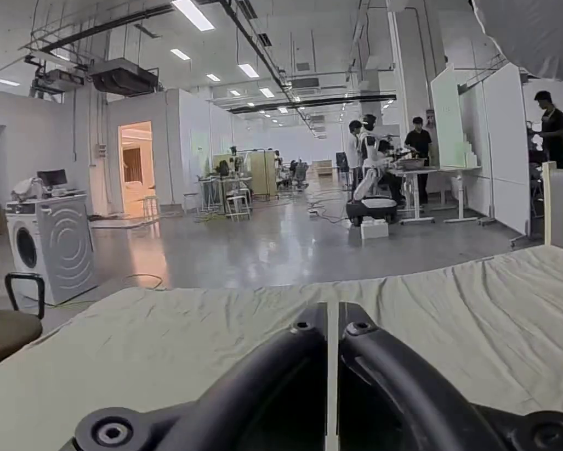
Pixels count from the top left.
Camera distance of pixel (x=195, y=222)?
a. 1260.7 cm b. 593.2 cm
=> b
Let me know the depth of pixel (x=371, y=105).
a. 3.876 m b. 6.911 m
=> b
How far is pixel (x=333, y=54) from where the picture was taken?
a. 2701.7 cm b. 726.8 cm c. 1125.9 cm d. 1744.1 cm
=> b
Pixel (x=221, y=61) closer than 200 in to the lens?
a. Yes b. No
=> b
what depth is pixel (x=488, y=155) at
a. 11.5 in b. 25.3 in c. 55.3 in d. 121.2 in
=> d
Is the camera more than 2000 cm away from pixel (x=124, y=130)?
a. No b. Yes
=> a
